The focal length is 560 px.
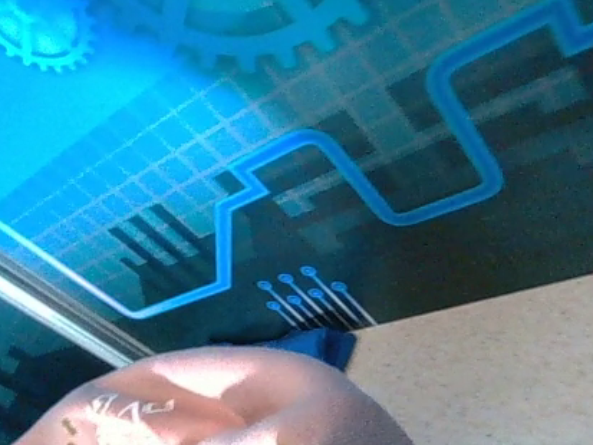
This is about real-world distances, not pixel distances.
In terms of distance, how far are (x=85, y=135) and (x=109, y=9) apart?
158mm

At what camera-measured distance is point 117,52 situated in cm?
51.7

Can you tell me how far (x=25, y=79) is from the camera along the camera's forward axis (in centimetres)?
56.6

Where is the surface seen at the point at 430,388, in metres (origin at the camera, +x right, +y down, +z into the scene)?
(0.148, 0.184, 0.605)

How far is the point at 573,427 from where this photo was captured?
476mm

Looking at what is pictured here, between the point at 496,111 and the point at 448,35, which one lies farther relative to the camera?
the point at 496,111

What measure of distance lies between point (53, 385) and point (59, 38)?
1.771 feet

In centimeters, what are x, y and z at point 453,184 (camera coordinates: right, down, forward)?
(14.8, -3.5, 53.3)

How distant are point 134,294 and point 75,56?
381 mm

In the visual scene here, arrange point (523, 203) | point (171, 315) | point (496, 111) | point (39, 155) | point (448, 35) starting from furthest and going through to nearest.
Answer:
point (171, 315)
point (39, 155)
point (523, 203)
point (496, 111)
point (448, 35)

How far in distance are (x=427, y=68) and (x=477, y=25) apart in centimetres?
5.0

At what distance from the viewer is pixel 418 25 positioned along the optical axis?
0.434m

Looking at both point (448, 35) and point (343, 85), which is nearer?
point (448, 35)

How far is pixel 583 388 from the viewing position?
49.3 cm

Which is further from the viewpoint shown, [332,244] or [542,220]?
[332,244]

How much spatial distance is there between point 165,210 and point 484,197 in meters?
0.353

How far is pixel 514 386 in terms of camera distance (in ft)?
1.771

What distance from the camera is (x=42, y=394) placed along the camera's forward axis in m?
0.820

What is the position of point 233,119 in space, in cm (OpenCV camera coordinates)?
(-5.9, -9.5, 54.3)

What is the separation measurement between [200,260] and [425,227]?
0.291 metres

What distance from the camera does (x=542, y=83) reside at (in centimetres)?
44.2

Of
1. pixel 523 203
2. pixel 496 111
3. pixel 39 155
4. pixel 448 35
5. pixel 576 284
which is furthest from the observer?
pixel 39 155

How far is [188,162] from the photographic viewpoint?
0.597m
